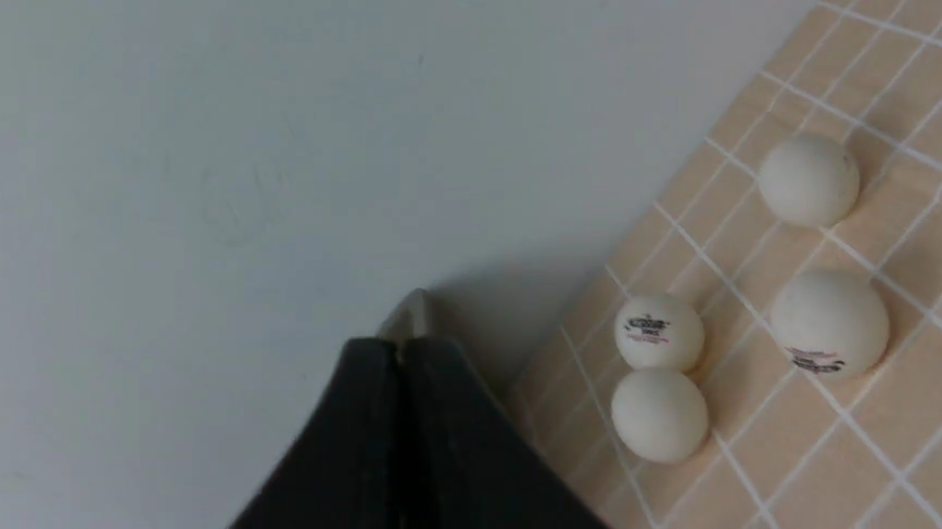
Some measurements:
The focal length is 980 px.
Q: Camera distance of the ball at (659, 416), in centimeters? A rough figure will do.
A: Its depth is about 42 cm.
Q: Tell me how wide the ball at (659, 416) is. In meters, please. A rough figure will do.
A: I'd put it at 0.04 m.
